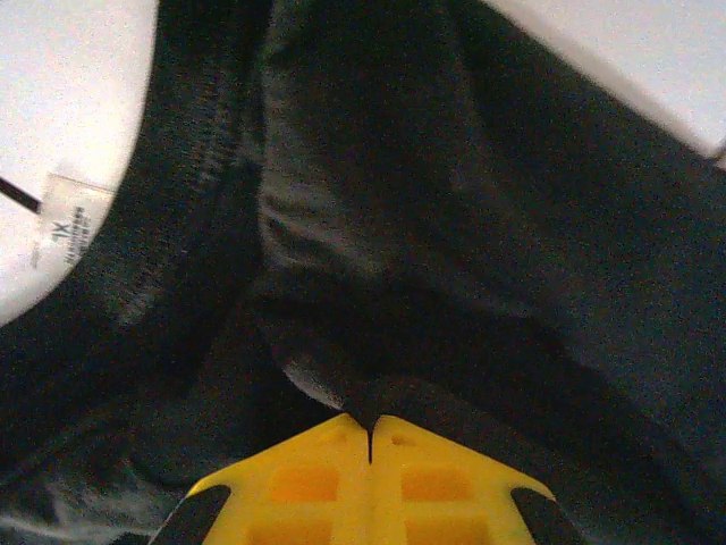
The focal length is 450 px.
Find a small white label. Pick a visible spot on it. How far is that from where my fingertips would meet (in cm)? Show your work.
Where the fingertips would meet: pixel (367, 438), depth ≈ 9.4 cm
Small white label: pixel (74, 207), depth ≈ 13.2 cm
Forward = object depth − fingertip depth = 13.2 − 9.4 = 3.8 cm
Right of the fingertips ≈ -8.7 cm
Down from the fingertips ≈ -5.4 cm
Total distance = √(forward² + right² + down²) = √(3.8² + (-8.7)² + (-5.4)²) = 10.9 cm
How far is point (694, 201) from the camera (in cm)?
14.4
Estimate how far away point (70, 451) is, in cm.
12.6
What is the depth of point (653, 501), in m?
0.14
